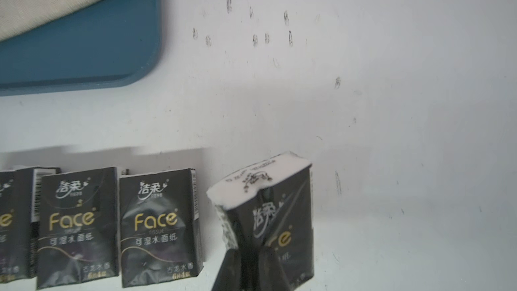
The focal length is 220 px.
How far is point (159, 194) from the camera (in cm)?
14.3
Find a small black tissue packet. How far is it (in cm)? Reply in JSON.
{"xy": [161, 246], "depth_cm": 13.8}
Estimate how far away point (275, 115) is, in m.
0.175
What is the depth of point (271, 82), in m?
0.180
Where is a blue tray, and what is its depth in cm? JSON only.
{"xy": [97, 48], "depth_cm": 17.5}
